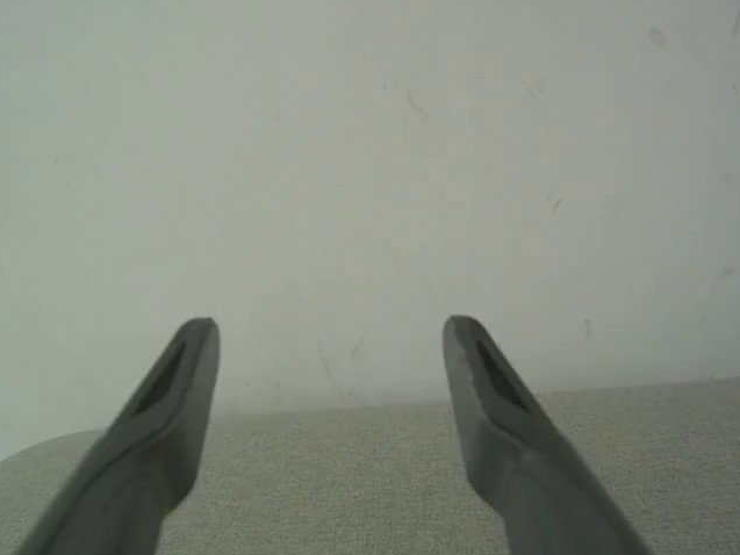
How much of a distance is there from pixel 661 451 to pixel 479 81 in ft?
1.00

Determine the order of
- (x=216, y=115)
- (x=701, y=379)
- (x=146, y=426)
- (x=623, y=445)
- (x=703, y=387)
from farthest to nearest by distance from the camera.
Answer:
(x=701, y=379), (x=216, y=115), (x=703, y=387), (x=623, y=445), (x=146, y=426)

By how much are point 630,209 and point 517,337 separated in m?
0.16

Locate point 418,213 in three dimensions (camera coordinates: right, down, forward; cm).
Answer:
(4.2, -5.8, 51.8)

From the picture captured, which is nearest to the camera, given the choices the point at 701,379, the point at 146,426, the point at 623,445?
the point at 146,426

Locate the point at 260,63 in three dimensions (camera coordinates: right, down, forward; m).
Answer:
(-0.094, -0.182, 0.474)

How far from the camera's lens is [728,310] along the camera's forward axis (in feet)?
1.77

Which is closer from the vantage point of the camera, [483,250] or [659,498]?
[659,498]

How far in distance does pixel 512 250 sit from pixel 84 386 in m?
0.47

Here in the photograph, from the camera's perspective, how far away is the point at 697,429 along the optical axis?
0.38 m

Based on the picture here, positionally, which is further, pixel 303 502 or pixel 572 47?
pixel 572 47

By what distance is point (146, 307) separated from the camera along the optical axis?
56.7 centimetres

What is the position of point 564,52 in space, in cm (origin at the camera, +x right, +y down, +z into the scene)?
(15.7, -18.3, 46.1)

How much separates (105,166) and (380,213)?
25.7 cm

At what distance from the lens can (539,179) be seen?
50.1cm

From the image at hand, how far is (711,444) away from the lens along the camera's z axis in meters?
0.36

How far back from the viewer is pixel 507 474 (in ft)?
0.25

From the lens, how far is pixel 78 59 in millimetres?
477

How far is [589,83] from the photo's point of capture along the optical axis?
46.9 cm

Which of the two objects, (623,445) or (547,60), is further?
(547,60)

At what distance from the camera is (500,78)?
0.47 meters

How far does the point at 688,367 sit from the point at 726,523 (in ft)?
0.98

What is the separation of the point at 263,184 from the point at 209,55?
0.12 metres
